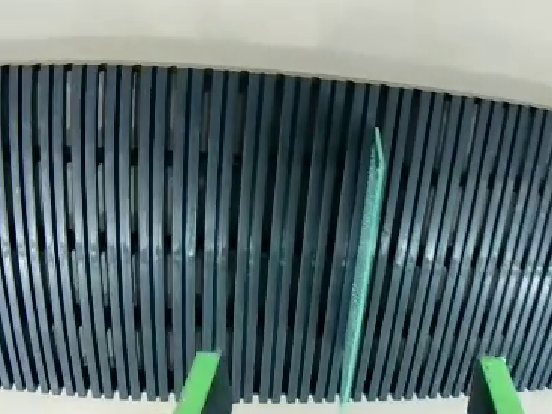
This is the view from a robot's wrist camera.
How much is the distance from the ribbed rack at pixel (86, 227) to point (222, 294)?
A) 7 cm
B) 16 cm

A) 7 cm

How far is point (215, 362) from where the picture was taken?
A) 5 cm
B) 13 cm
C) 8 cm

B) 13 cm

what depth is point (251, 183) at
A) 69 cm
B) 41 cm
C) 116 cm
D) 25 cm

D) 25 cm

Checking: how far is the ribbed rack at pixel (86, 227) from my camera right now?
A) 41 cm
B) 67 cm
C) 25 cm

C) 25 cm

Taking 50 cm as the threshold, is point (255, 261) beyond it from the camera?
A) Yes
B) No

B) No

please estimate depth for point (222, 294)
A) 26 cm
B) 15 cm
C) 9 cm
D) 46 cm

A) 26 cm

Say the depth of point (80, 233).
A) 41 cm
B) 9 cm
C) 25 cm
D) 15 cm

C) 25 cm

